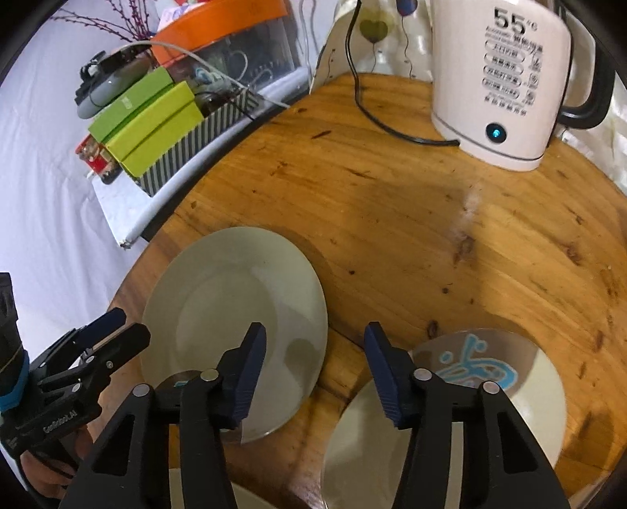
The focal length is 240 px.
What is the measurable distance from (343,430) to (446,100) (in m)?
0.272

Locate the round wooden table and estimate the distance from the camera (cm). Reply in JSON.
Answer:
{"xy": [392, 219], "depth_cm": 16.6}

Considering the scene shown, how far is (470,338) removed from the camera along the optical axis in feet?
0.334

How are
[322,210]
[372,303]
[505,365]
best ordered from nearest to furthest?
[505,365], [372,303], [322,210]

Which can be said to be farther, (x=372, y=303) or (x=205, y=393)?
(x=372, y=303)

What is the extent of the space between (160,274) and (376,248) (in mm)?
196

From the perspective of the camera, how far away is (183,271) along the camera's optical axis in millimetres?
168

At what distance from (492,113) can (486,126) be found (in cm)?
1.6

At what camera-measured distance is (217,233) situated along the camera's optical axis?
17.1 centimetres

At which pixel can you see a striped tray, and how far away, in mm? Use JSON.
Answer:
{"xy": [196, 145], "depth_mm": 287}

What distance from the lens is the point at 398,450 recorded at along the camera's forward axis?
93 mm

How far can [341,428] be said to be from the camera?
98 millimetres

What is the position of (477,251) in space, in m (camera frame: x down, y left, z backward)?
(-0.010, -0.114, -0.139)

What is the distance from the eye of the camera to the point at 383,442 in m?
0.095

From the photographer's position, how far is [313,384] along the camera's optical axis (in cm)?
11.3

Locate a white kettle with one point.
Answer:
[506,82]

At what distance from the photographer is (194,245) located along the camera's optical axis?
0.563 feet

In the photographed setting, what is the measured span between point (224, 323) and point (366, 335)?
9.3 centimetres

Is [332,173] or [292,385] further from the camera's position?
[332,173]

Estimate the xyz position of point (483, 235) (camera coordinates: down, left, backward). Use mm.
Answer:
(-22, -124, -143)

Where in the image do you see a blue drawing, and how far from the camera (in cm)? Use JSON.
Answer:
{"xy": [503, 374], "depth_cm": 9.0}
